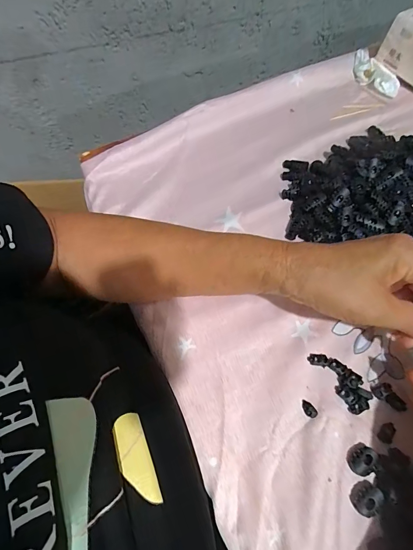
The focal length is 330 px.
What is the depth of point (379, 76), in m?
0.474
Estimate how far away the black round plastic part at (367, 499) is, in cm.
24.8
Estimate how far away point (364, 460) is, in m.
0.256
